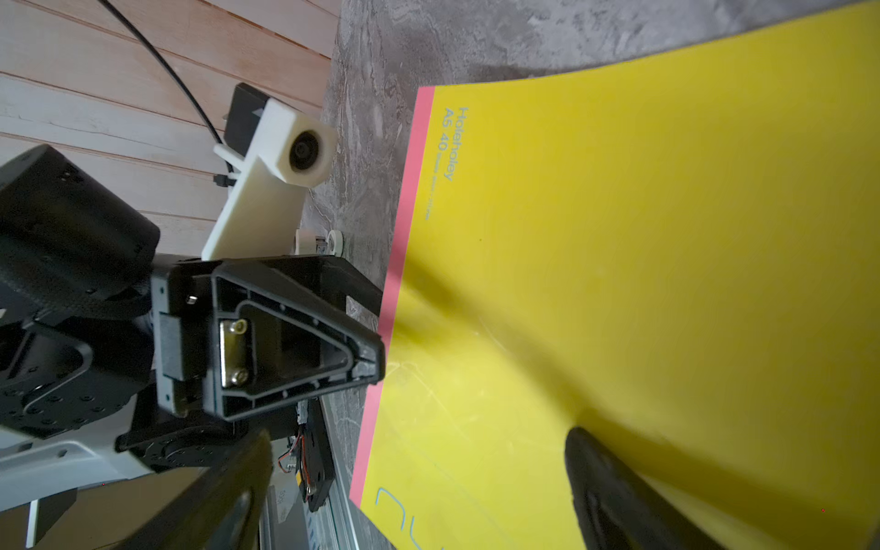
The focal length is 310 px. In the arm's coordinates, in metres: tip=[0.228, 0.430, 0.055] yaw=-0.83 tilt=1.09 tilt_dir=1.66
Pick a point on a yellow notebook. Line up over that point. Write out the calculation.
Yellow notebook: pixel (634, 281)
Going straight down, the gripper lands at: (506, 422)
Offset right in the image ≈ 0.044 m
Offset up in the image ≈ 0.047 m
Image right, in the arm's axes = (cos(yaw), sin(yaw)) = (cos(-0.83), sin(-0.83)) = (0.675, -0.738)
Image up, in the arm's axes = (-sin(yaw), cos(yaw)) = (0.738, 0.675)
Move = offset right × image right + offset up × image up = 0.044 × (0.675, -0.738) + 0.047 × (0.738, 0.675) = (0.064, -0.001) m
New position = tip + move = (0.228, 0.430) + (0.064, -0.001) = (0.292, 0.429) m
Distance to move = √(0.064² + (-0.001)²) = 0.064 m
Lined up before moving (within 0.02 m)? 0.064 ≥ 0.02, so no
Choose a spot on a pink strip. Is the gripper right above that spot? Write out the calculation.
Pink strip: pixel (426, 92)
Going straight down, the gripper lands at: (506, 422)
Offset right in the image ≈ -0.031 m
Offset up in the image ≈ 0.134 m
Image right, in the arm's axes = (cos(yaw), sin(yaw)) = (cos(-0.83), sin(-0.83)) = (0.675, -0.738)
Image up, in the arm's axes = (-sin(yaw), cos(yaw)) = (0.738, 0.675)
Move = offset right × image right + offset up × image up = -0.031 × (0.675, -0.738) + 0.134 × (0.738, 0.675) = (0.078, 0.113) m
New position = tip + move = (0.228, 0.430) + (0.078, 0.113) = (0.306, 0.543) m
Distance to move = √(0.078² + 0.113²) = 0.137 m
Lined up (within 0.02 m)? 0.137 ≥ 0.02, so no
